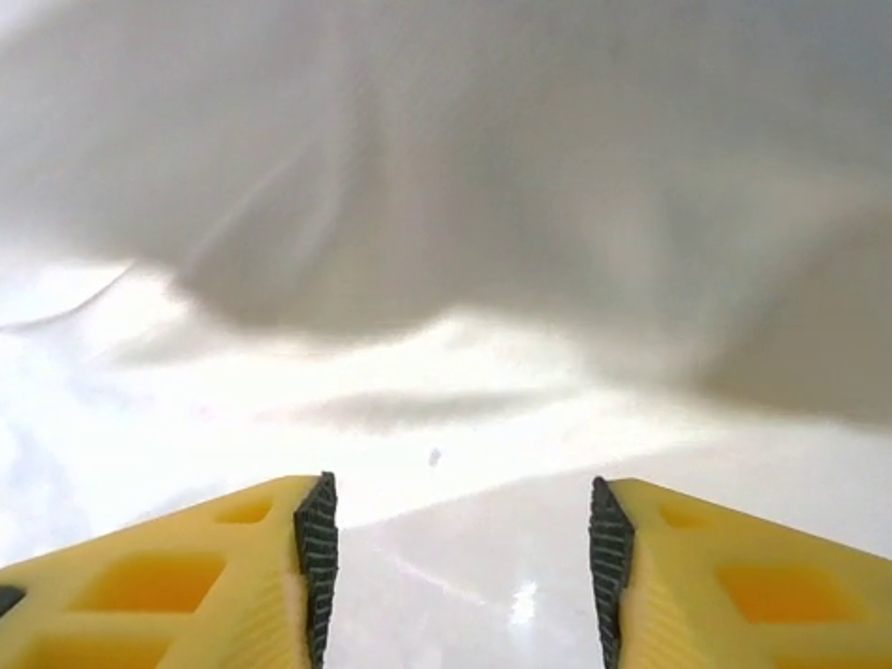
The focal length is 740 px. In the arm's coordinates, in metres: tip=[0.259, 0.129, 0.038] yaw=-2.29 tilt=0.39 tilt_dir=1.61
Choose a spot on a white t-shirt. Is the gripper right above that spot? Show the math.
White t-shirt: pixel (569, 138)
Going straight down, the gripper lands at: (516, 354)
Gap right in the picture ~ 0.005 m
Gap up in the picture ~ 0.040 m
Picture right, in the arm's axes = (cos(yaw), sin(yaw)) = (cos(-2.29), sin(-2.29)) = (-0.659, -0.752)
Picture up, in the arm's axes = (-sin(yaw), cos(yaw)) = (0.752, -0.659)
Move = gap right * picture right + gap up * picture up = 0.005 * (-0.659, -0.752) + 0.040 * (0.752, -0.659) = (0.027, -0.030) m
Goal = tip + move = (0.259, 0.129) + (0.027, -0.030) = (0.286, 0.099) m
Length of the move = sqrt(0.027**2 + (-0.030)**2) = 0.040 m
Lined up (within 0.02 m)? 0.040 >= 0.02, so no
